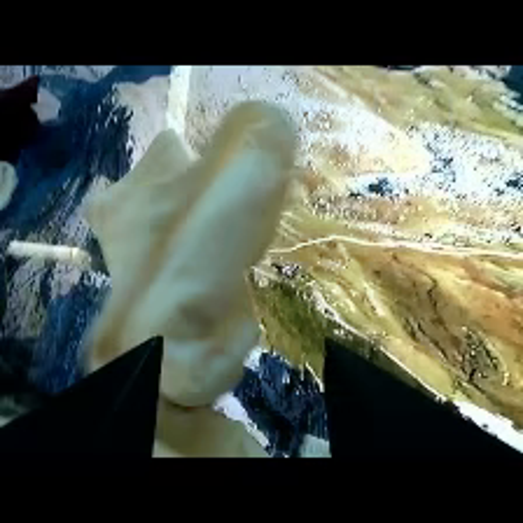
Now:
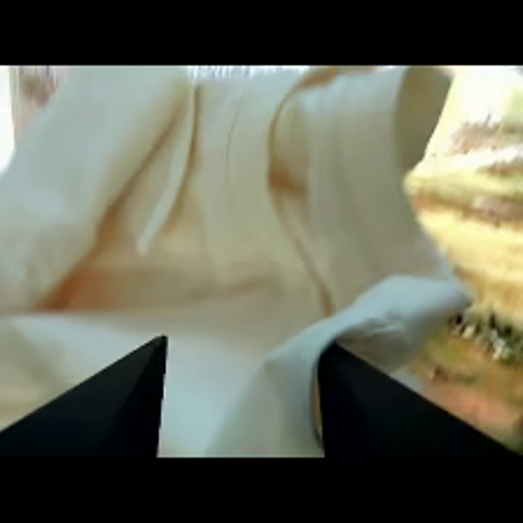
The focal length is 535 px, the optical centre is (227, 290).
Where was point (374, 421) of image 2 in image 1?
on the gripper
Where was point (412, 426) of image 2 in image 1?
on the gripper
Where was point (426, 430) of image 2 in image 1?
on the gripper
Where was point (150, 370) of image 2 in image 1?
on the gripper
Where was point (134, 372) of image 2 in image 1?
on the gripper
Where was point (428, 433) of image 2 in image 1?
on the gripper
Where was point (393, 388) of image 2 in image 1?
on the gripper
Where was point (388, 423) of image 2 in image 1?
on the gripper
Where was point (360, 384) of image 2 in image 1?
on the gripper
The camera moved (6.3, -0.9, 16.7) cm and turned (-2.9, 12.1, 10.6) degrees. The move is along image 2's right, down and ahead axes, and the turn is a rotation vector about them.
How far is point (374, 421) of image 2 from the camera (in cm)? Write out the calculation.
Match in image 1: it moves with the camera, so can't triangulate
Estimated depth ≈ 11.3 cm
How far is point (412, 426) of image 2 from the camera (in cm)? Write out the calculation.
Match in image 1: it moves with the camera, so can't triangulate
Estimated depth ≈ 10.8 cm
